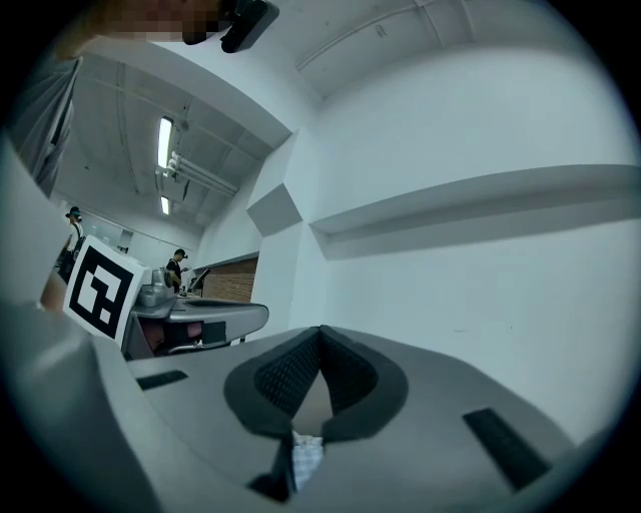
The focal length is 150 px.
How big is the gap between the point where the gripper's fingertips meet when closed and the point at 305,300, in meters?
0.549

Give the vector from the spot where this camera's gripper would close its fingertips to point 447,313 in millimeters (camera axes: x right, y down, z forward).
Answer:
(416, 133, 280)

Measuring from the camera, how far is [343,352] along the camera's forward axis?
80mm

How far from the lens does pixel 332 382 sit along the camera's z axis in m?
0.088

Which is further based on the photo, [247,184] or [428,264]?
[247,184]

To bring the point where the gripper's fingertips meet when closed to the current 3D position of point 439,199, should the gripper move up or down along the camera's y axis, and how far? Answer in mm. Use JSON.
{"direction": "up", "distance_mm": 245}

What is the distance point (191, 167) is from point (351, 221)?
2.732 metres

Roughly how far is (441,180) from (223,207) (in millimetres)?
3418

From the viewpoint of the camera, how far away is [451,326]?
1.205ft

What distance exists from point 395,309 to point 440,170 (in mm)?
492

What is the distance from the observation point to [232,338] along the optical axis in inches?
4.79

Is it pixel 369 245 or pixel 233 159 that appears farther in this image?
pixel 233 159

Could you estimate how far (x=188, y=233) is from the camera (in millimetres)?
3876

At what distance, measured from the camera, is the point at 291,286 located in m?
0.610

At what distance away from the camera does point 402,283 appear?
20.15 inches

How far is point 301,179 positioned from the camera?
2.352 feet

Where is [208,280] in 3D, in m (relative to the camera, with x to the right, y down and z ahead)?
(-2.131, 0.469, 2.490)

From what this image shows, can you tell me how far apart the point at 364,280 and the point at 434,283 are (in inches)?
10.57

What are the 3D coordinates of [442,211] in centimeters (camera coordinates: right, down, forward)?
(45.6, -16.4, 46.6)

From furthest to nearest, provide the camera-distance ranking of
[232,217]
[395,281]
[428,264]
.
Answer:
1. [232,217]
2. [395,281]
3. [428,264]

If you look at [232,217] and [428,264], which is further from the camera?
[232,217]

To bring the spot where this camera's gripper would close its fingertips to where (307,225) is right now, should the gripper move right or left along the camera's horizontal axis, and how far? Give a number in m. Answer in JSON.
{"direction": "left", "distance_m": 0.052}

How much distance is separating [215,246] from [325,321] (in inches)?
90.15

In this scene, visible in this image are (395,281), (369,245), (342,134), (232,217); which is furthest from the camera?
(232,217)

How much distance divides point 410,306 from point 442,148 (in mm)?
562

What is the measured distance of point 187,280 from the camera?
3.796 metres

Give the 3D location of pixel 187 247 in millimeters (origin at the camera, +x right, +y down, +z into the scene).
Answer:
(-4160, -237, 3851)
